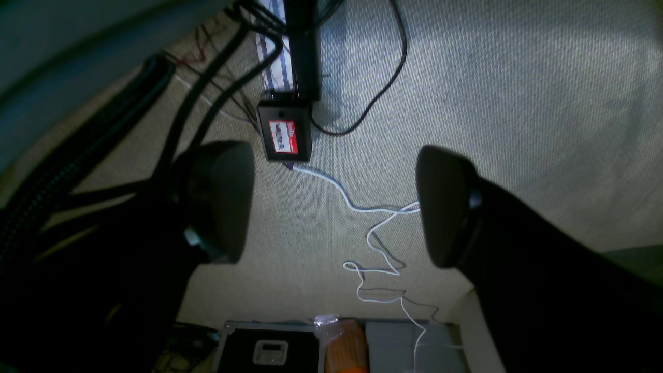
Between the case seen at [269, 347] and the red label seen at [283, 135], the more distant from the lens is the case.
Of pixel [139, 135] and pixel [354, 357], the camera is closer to pixel [139, 135].
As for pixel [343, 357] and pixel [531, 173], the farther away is pixel [343, 357].
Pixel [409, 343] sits 108.6 cm from the camera.
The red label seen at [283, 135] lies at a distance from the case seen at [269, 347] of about 95.2 cm.
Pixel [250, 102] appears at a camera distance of 52.0 cm.
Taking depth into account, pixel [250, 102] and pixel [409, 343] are 104.5 cm apart.
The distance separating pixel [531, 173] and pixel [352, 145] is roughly 37.9 cm.
